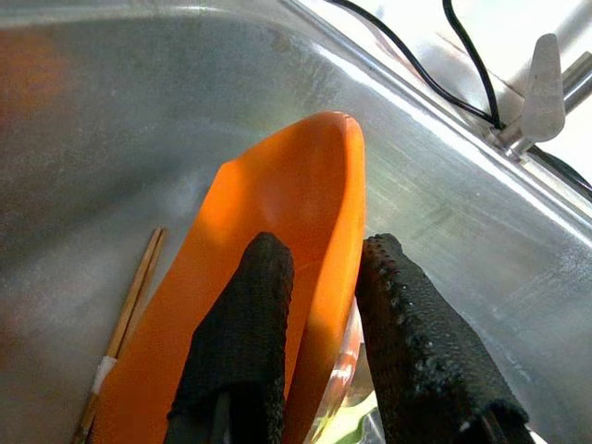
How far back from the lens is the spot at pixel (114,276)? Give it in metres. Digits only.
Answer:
0.258
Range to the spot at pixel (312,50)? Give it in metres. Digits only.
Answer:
0.283
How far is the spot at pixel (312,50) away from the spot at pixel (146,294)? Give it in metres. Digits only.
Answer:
0.224
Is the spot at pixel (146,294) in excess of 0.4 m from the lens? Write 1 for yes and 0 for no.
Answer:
0
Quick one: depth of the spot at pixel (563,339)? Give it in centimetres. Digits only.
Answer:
32.2
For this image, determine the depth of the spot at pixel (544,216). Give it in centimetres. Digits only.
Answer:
29.4
